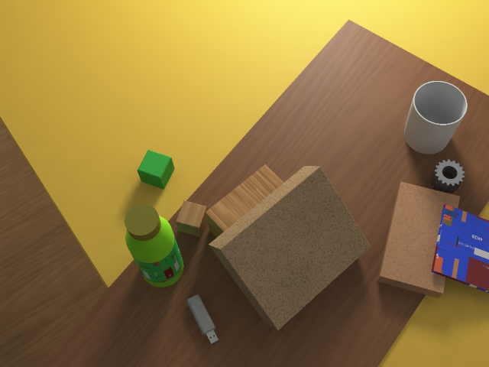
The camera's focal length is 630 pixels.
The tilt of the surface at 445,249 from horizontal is 13°.
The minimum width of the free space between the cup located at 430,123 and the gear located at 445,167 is 0.8 inches.
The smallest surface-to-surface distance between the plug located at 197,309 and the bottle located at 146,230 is 1.0 inches.
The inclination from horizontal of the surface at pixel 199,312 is 0°.
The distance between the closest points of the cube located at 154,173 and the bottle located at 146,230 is 2.7 inches.
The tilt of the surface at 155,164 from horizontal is 0°.
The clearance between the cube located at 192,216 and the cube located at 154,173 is 1.5 inches.
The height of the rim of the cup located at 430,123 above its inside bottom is 2.4 inches.
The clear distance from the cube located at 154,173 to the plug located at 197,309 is 5.2 inches.
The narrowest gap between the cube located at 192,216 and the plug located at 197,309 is 2.6 inches.
